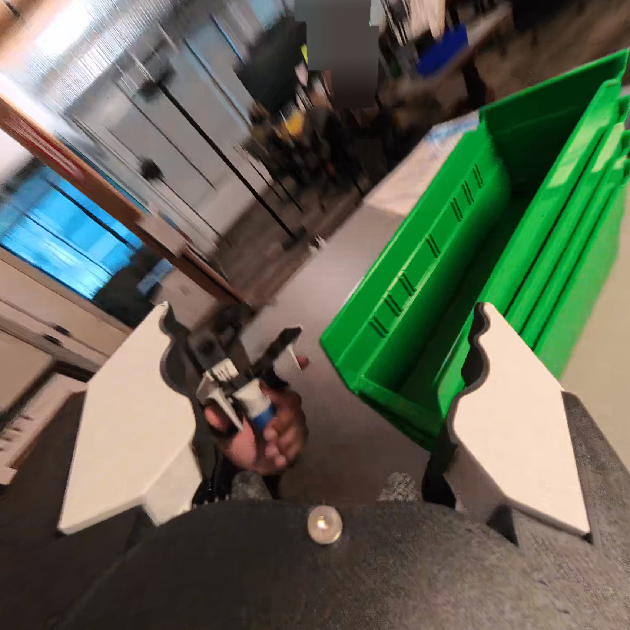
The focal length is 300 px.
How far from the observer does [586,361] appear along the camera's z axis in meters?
0.26

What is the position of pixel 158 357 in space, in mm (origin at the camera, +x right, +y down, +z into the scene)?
(-47, 13, 92)

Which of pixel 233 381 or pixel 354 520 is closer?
pixel 354 520

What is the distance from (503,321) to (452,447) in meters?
0.06

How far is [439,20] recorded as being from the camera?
7.041 feet

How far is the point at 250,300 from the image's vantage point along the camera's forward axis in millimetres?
3458

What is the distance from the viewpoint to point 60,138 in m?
3.77

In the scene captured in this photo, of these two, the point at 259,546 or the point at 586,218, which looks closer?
the point at 259,546

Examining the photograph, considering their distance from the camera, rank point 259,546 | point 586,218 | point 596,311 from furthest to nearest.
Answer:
point 596,311, point 586,218, point 259,546

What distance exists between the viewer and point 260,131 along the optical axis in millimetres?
3812

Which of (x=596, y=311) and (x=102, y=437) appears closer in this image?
(x=102, y=437)

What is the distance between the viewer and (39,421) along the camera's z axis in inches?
23.47

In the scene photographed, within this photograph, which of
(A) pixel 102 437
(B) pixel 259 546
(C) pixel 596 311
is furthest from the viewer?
(C) pixel 596 311

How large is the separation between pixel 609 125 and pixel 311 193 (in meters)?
4.66

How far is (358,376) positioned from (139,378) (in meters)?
0.18

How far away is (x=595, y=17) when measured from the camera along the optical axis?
236.2 cm

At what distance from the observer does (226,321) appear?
26.96 inches

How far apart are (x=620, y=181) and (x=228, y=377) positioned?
45.1cm

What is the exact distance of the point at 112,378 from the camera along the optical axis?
0.277 feet

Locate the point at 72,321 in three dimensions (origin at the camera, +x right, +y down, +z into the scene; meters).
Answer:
(-2.523, 0.069, 3.211)

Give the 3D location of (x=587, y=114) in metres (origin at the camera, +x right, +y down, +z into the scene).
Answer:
(0.179, -0.131, 0.191)

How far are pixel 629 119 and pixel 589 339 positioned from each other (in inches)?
14.68

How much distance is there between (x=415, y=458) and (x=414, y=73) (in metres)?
2.86
